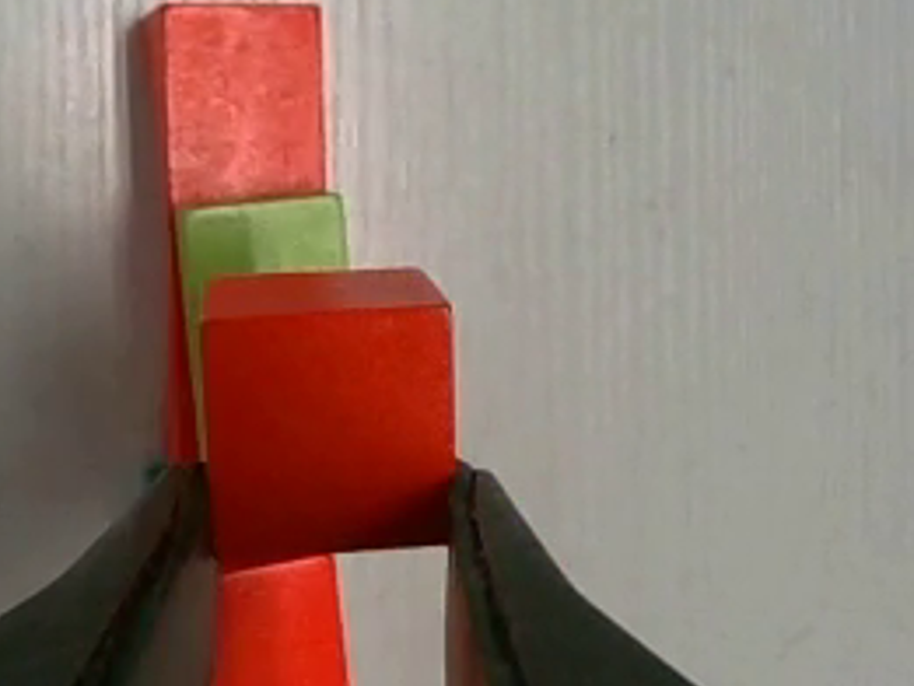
which one closer to camera, the red block seen at x=327, y=362 or the green block seen at x=246, y=239? the red block
Would the red block seen at x=327, y=362 go between two walls 1 cm apart? no
